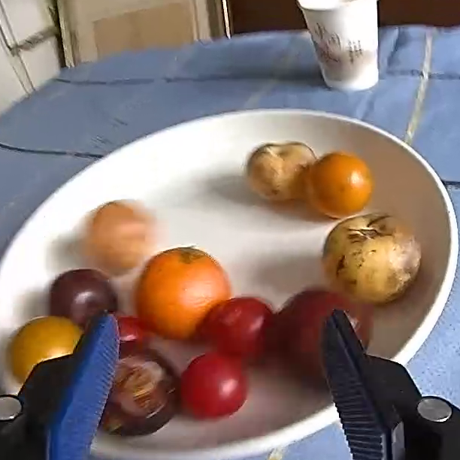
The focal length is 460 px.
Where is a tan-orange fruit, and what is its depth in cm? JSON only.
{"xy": [181, 282], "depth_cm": 20.4}
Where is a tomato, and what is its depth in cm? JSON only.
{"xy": [215, 380], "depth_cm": 17.4}
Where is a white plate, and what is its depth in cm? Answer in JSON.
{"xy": [186, 170], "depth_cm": 34.0}
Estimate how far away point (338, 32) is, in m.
0.373
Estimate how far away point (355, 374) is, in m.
0.090
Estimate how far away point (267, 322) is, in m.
0.188
